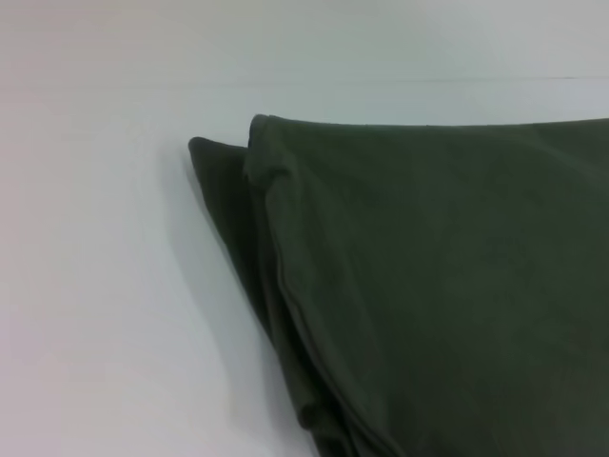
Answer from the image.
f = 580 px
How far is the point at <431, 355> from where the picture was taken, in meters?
About 0.257 meters.
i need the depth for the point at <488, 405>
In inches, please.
About 9.7 inches.
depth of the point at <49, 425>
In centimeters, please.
About 19.8 centimeters.
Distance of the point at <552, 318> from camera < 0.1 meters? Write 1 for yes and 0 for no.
0
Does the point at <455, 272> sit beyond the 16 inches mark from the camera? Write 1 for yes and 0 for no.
0
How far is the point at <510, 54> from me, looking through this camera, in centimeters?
About 50.8 centimeters.
